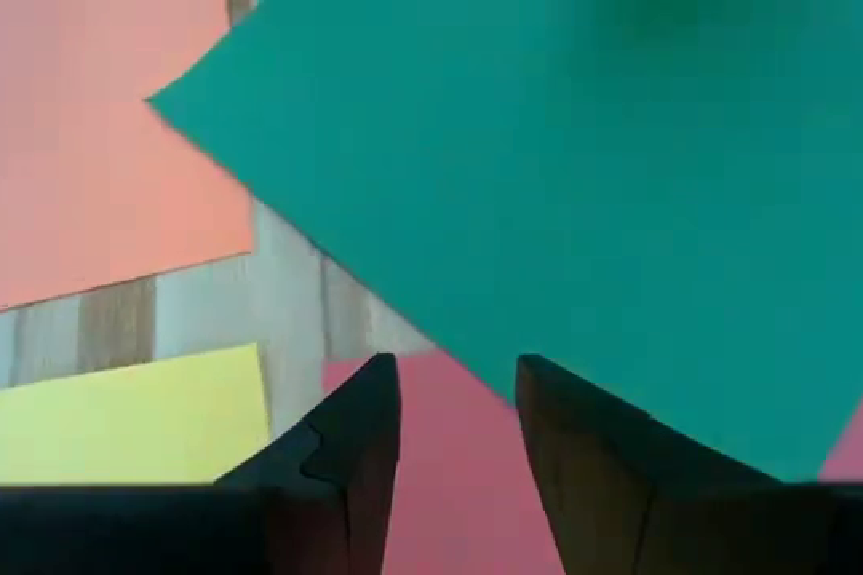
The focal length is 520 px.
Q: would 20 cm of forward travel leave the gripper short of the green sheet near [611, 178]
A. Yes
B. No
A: B
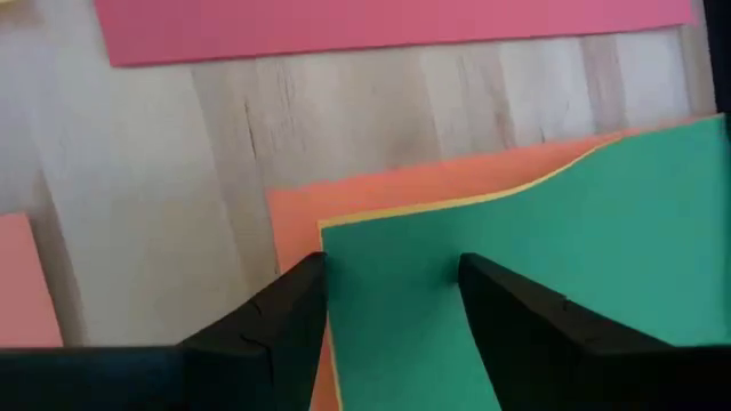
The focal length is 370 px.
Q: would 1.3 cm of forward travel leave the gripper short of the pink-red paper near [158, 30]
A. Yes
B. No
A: A
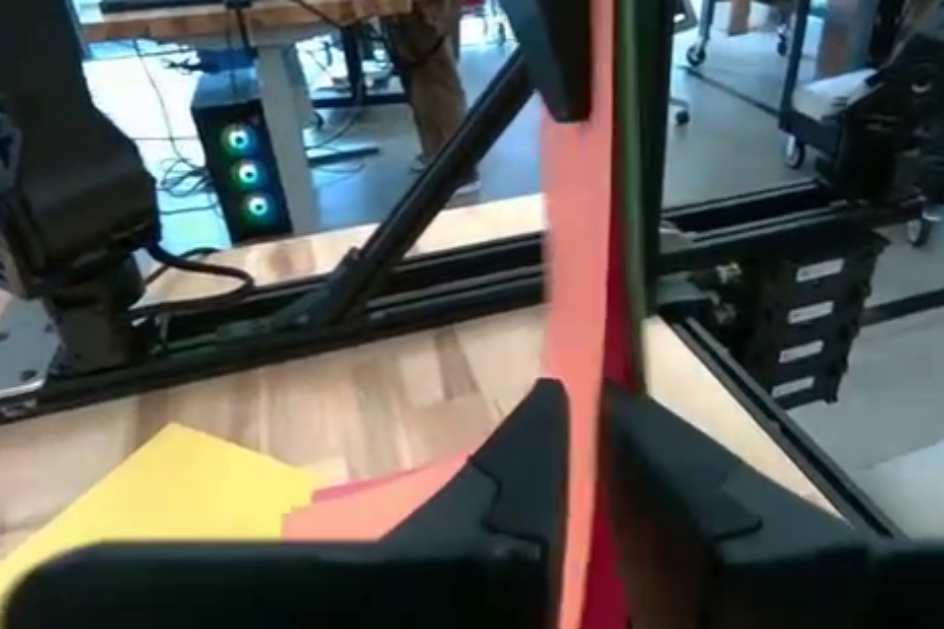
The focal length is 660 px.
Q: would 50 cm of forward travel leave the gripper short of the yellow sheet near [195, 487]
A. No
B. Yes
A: A
